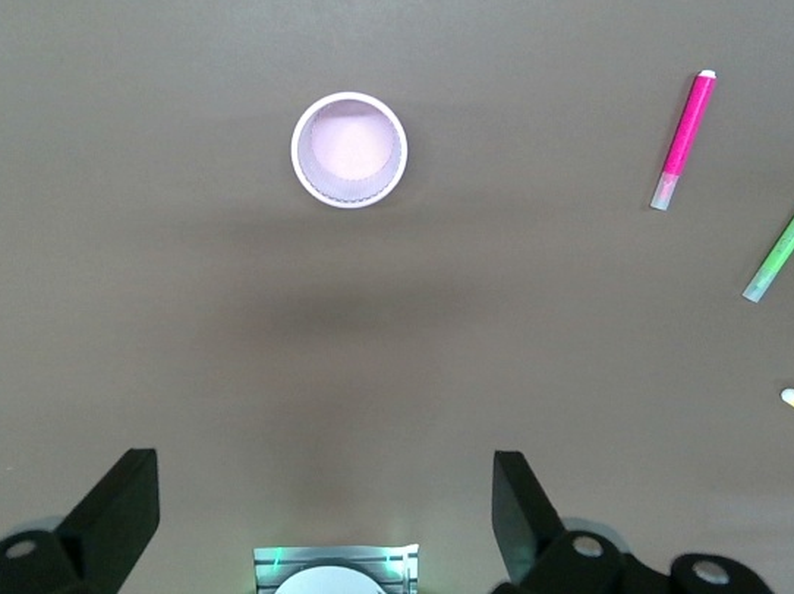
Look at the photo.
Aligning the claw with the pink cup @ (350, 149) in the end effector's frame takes 0.2 cm to the left and 12.2 cm up.
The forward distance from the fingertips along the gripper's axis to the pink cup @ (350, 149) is 37.5 cm.
